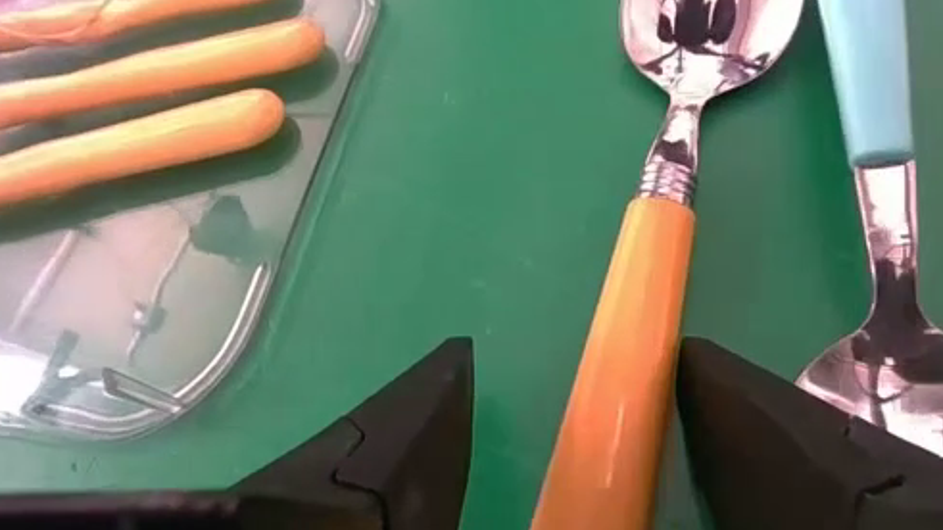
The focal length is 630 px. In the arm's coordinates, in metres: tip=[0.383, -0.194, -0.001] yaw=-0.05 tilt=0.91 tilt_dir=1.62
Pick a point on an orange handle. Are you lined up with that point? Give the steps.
Orange handle: at (623, 365)
Where the gripper would land, going straight down: (579, 364)
Gap right in the picture ~ 0.007 m
Gap up in the picture ~ -0.006 m
Picture right, in the arm's axes = (cos(yaw), sin(yaw)) = (cos(-0.05), sin(-0.05)) = (0.999, -0.050)
Picture up, in the arm's axes = (-sin(yaw), cos(yaw)) = (0.050, 0.999)
Move = gap right * picture right + gap up * picture up = 0.007 * (0.999, -0.050) + (-0.006) * (0.050, 0.999) = (0.007, -0.006) m
New position = tip + move = (0.383, -0.194) + (0.007, -0.006) = (0.390, -0.200) m
Length of the move = sqrt(0.007**2 + (-0.006)**2) = 0.009 m
Lined up (within 0.02 m)? 0.009 < 0.02, so yes
